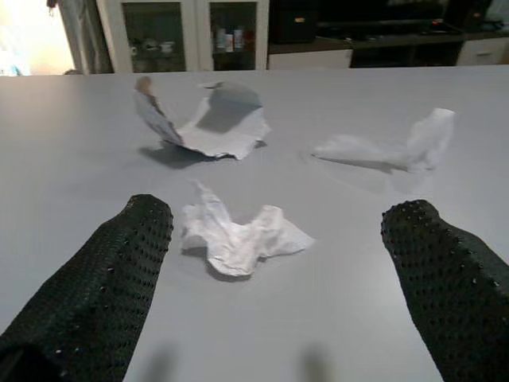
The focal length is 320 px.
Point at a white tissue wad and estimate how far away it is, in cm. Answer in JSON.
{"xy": [235, 246], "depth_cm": 22.6}
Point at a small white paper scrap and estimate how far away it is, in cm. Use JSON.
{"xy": [227, 125], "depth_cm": 42.2}
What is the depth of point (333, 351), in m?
0.17
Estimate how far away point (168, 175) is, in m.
0.34
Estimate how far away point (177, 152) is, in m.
0.38
